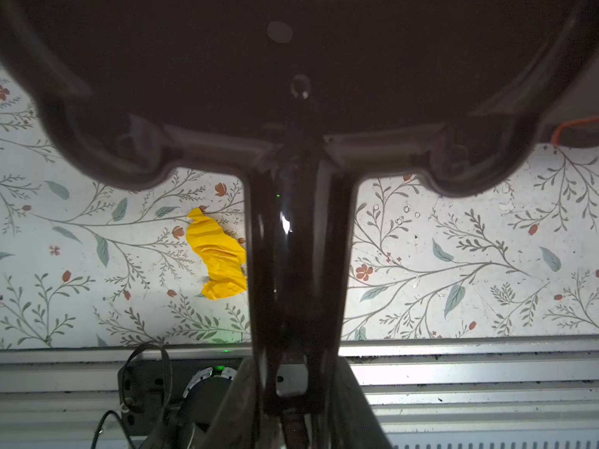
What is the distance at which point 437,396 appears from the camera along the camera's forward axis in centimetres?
27.1

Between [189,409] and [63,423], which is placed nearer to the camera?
[189,409]

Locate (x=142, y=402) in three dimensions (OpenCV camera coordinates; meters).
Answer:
(-0.156, 0.166, 0.253)

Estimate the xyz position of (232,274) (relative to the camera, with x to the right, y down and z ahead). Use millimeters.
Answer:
(-64, 45, 244)

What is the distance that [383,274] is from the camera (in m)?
0.258

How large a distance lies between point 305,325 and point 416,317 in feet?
0.739

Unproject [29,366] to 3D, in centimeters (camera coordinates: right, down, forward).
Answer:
(-27.8, 13.8, 25.9)

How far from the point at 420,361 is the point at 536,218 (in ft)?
0.570

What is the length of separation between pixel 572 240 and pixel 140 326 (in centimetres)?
43.5

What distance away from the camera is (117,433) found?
26.3cm

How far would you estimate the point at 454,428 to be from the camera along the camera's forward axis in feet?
0.894

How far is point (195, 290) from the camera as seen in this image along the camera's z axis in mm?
255

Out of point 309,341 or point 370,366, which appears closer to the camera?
point 309,341

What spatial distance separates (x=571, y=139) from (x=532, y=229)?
0.082m

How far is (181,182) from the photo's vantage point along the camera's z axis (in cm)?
24.6

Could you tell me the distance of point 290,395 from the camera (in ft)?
0.258

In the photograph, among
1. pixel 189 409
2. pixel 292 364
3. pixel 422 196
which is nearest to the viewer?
pixel 292 364

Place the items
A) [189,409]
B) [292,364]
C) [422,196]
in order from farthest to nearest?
[422,196] > [189,409] > [292,364]

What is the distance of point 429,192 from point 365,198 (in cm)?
6.2

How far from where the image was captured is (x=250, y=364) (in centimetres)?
8.2

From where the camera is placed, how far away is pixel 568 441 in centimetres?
27.7

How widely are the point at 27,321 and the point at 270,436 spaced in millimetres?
319

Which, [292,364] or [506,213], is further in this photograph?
[506,213]
